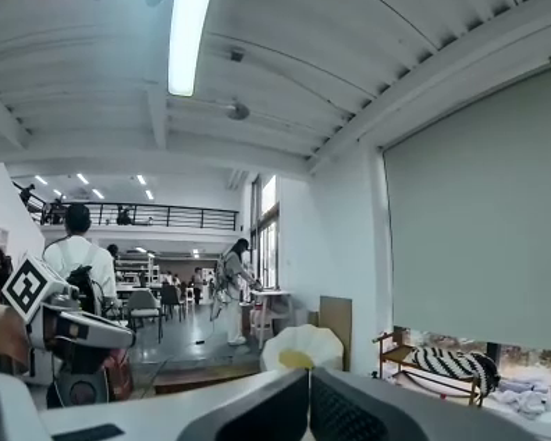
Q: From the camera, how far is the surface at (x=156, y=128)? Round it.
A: The surface at (x=156, y=128) lies at roughly 83 in from the camera.
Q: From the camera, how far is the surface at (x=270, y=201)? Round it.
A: The surface at (x=270, y=201) lies at roughly 227 in from the camera.
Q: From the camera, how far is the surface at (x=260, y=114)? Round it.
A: The surface at (x=260, y=114) lies at roughly 88 in from the camera.
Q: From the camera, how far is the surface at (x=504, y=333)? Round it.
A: The surface at (x=504, y=333) lies at roughly 29 in from the camera.
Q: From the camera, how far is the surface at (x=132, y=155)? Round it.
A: The surface at (x=132, y=155) lies at roughly 95 in from the camera.
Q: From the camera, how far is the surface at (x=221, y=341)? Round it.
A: The surface at (x=221, y=341) lies at roughly 111 in from the camera.
